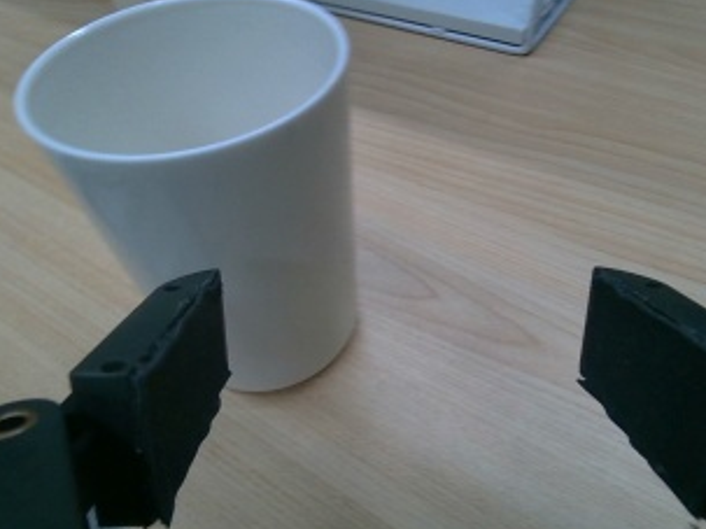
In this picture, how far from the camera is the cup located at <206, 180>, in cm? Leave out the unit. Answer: 9.7
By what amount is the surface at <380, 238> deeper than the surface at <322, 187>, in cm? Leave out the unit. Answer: 9.9
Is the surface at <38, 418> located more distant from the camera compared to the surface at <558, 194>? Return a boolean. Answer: False
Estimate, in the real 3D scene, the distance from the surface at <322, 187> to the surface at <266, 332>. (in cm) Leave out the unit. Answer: 4.7
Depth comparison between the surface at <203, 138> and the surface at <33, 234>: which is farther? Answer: surface at <33, 234>
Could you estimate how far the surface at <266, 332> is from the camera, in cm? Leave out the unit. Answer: 14.0
